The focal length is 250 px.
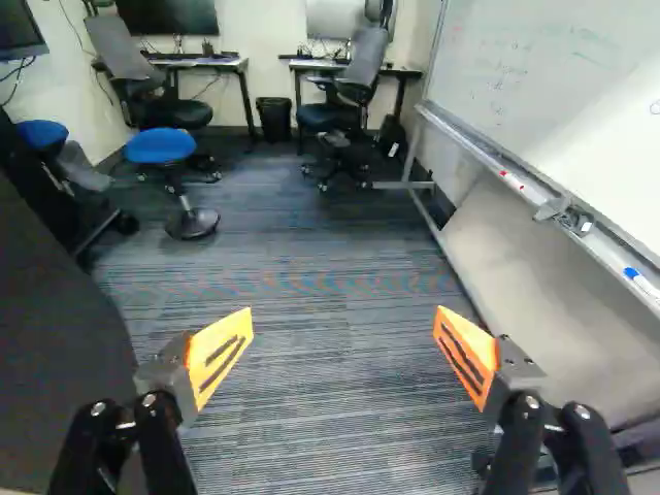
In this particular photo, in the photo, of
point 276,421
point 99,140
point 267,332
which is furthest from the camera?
point 99,140

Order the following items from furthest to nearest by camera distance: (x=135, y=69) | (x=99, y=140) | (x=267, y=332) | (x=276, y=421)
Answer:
1. (x=99, y=140)
2. (x=135, y=69)
3. (x=267, y=332)
4. (x=276, y=421)

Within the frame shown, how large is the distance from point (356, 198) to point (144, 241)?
1464 mm

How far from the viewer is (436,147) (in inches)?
80.44

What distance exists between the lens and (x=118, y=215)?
144.6 cm

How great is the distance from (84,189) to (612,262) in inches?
114.60

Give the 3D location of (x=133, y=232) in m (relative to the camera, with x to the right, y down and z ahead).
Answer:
(-1.298, -0.162, 1.536)

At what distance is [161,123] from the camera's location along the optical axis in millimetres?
1688

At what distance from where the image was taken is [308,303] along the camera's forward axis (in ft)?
4.053

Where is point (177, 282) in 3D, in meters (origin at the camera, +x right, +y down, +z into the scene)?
(-0.849, 0.126, 1.288)

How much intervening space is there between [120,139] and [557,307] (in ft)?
11.215

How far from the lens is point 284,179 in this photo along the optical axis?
214.9 centimetres

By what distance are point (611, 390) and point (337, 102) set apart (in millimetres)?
2315

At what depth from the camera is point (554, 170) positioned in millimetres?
777

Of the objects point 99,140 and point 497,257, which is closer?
point 497,257

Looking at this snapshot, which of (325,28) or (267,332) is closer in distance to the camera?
(267,332)

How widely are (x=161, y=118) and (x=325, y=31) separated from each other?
1.669 metres

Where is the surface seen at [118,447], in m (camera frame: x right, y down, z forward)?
(-0.093, 0.079, 0.099)

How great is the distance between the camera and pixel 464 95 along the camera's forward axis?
1.193 m

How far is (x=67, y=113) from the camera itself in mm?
1717

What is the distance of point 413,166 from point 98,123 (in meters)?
2.783

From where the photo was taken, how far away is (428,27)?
2114mm

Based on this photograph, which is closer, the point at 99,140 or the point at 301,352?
the point at 301,352
